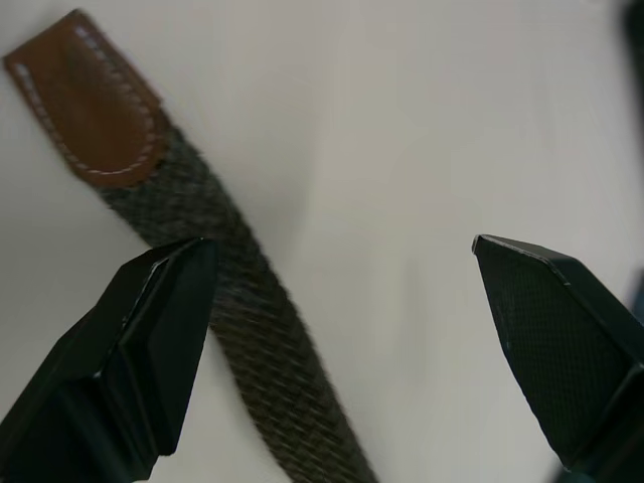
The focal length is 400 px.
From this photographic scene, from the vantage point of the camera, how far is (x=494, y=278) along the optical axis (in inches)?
3.60

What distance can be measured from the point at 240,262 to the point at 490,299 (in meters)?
0.064

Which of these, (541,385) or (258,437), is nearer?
(541,385)

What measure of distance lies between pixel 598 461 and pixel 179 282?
76 mm

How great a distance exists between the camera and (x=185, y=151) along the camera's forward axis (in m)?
0.100

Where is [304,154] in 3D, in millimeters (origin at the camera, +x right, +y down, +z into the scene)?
(-5, -27, 124)

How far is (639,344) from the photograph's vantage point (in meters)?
0.058

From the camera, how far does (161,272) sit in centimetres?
7.1

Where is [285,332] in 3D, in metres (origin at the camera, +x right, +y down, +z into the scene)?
(-0.010, 0.026, 0.115)

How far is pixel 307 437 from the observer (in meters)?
0.121

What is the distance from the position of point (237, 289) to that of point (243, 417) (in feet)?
0.125

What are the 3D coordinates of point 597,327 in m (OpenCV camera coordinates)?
(0.043, 0.014, 0.061)

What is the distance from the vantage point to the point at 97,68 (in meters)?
0.091

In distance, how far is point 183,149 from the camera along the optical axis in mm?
100

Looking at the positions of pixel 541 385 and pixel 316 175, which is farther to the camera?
pixel 316 175

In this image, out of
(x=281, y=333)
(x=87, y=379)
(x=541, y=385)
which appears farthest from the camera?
(x=281, y=333)

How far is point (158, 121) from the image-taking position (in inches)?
3.80

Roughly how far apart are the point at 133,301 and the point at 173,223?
4.0 cm

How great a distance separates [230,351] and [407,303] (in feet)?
0.199

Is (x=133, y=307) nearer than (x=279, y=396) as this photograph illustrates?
Yes

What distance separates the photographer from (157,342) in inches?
2.49

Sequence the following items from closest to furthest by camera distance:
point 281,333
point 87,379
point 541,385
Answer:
1. point 87,379
2. point 541,385
3. point 281,333
